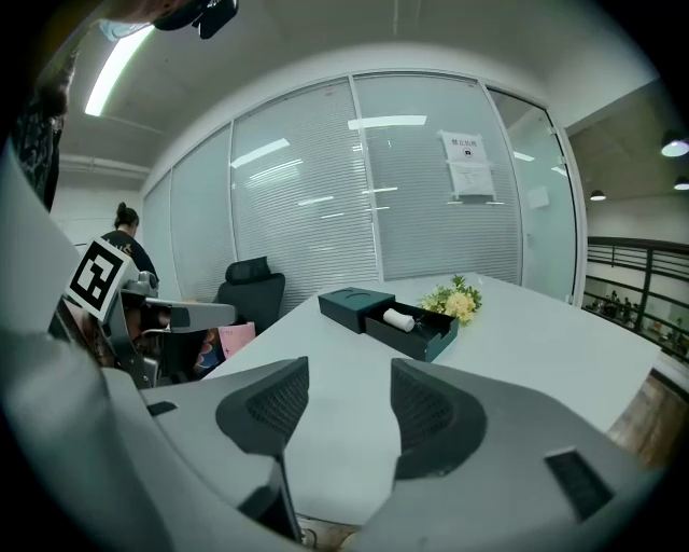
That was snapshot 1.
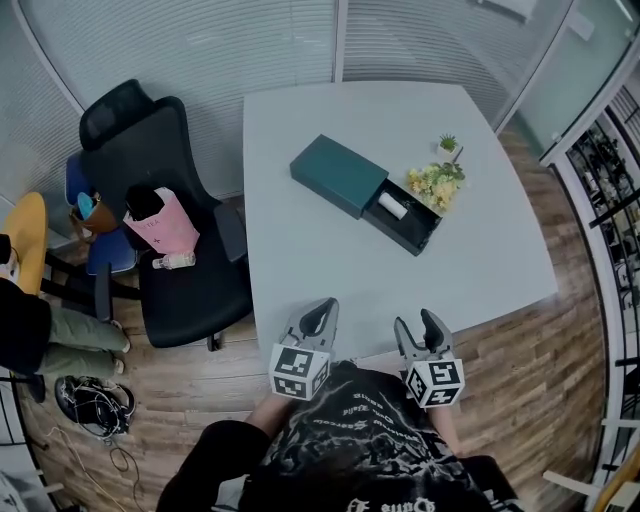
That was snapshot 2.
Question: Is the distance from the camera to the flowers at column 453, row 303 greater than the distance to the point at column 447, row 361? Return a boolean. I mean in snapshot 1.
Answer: True

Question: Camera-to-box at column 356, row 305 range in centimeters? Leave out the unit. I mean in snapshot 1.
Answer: 44.2

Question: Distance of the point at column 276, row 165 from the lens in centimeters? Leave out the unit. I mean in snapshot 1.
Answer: 103.7

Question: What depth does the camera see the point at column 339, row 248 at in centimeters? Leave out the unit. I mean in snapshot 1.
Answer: 107.8

